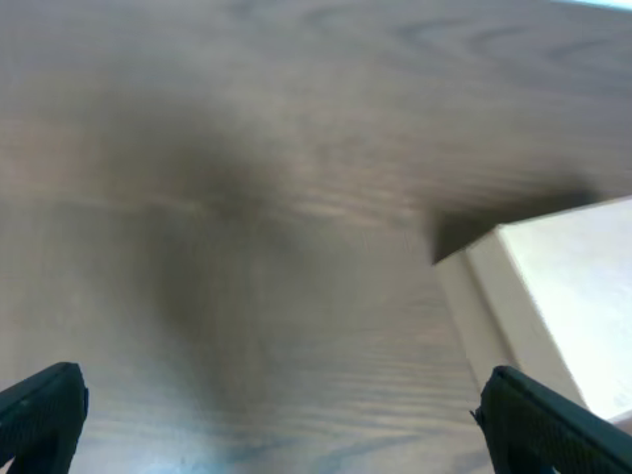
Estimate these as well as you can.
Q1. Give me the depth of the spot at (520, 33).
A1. 562 mm

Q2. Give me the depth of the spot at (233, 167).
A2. 400 mm

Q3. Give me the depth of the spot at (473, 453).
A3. 358 mm

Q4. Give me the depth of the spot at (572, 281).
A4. 305 mm

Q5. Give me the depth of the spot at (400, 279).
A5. 399 mm

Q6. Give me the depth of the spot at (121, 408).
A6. 307 mm

